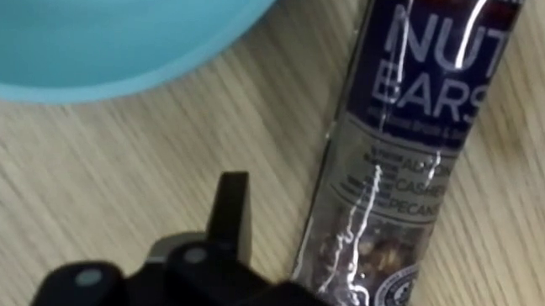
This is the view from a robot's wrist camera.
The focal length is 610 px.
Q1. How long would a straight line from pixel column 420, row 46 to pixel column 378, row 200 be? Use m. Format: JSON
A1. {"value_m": 0.044}

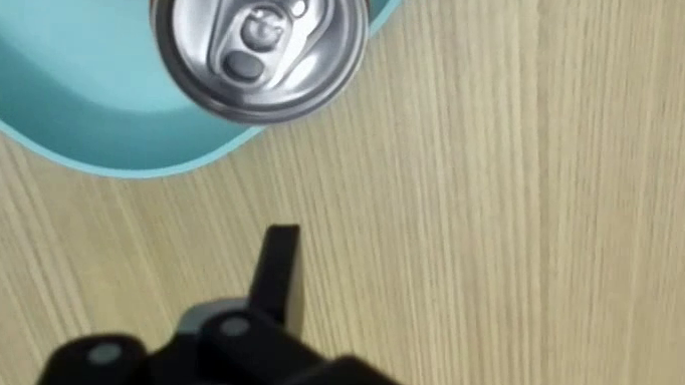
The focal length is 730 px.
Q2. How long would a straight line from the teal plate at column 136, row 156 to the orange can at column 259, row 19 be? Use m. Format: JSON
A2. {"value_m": 0.132}

